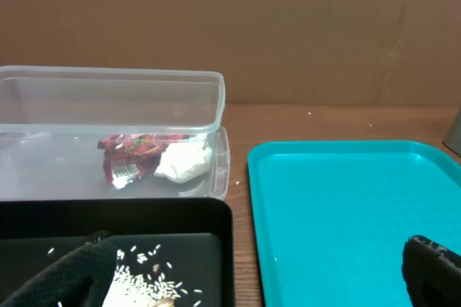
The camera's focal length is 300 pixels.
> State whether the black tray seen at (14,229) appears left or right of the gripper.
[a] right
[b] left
b
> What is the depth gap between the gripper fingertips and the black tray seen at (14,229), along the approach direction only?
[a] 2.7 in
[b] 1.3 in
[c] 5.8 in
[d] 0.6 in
c
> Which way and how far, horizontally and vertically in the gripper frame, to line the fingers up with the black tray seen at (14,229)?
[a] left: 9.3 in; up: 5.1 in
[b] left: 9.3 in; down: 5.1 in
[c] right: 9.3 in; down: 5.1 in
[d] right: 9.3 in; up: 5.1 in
b
